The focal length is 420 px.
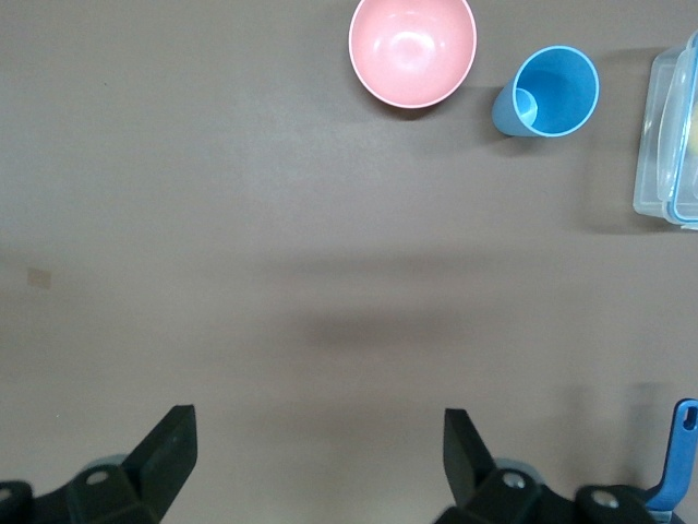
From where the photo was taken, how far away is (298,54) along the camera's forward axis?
493 millimetres

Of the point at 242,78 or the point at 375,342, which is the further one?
the point at 375,342

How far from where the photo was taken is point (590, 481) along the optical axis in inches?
23.31

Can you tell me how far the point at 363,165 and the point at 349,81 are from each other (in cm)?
9.9

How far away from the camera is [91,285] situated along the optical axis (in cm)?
54.4

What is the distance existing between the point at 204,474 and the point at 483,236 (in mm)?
504

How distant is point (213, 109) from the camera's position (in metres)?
0.504

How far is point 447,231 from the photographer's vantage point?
0.529m

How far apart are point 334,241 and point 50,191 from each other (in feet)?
1.182

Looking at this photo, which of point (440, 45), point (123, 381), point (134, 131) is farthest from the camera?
point (123, 381)

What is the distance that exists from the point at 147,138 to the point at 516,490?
0.543 meters

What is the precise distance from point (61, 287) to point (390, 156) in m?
0.456

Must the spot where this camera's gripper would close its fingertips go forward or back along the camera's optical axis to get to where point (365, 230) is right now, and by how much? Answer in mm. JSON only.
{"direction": "forward", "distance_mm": 365}

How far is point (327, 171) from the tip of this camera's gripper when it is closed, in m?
0.393

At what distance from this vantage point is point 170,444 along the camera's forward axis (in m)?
0.128

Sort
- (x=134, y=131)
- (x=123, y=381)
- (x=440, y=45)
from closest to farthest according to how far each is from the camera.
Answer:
(x=440, y=45)
(x=134, y=131)
(x=123, y=381)

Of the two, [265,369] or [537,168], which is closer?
[537,168]

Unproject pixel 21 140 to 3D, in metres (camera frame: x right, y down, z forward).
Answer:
(-0.405, -0.151, 0.512)

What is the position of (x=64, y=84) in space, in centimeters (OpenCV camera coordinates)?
(-34.4, -21.4, 50.0)

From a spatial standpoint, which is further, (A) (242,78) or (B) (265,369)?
(B) (265,369)

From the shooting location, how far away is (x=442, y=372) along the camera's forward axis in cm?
56.3

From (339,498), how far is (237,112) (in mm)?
538

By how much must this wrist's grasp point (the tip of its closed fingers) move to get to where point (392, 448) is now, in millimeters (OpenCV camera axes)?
(67, 196, 420)

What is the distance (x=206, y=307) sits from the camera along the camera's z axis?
548 mm

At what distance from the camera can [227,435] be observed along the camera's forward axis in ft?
1.906

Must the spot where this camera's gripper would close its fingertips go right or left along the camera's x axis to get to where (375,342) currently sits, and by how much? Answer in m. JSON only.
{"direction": "right", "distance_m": 0.042}

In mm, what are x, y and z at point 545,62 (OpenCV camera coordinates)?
(195, -202, 421)
